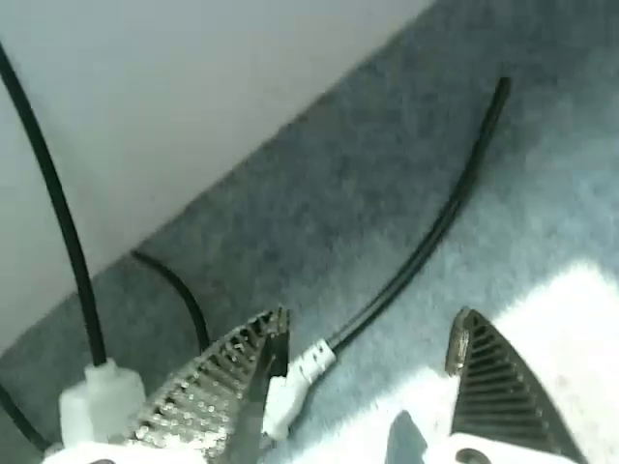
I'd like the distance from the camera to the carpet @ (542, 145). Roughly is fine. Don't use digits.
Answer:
One hundred seventy-four millimetres.
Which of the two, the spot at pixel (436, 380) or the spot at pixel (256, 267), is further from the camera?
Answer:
The spot at pixel (256, 267).
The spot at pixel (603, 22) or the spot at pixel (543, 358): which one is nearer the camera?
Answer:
The spot at pixel (543, 358).
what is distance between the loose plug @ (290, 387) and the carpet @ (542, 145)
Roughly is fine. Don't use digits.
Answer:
One hundred forty millimetres.
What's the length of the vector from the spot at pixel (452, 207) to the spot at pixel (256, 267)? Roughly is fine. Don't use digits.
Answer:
Ninety-five millimetres.
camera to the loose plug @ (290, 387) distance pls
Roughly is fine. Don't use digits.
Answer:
One hundred seventy-eight millimetres.
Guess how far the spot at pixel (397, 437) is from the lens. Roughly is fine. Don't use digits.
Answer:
One hundred sixty-one millimetres.
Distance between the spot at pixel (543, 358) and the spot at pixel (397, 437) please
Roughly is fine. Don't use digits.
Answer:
Fifty-nine millimetres.
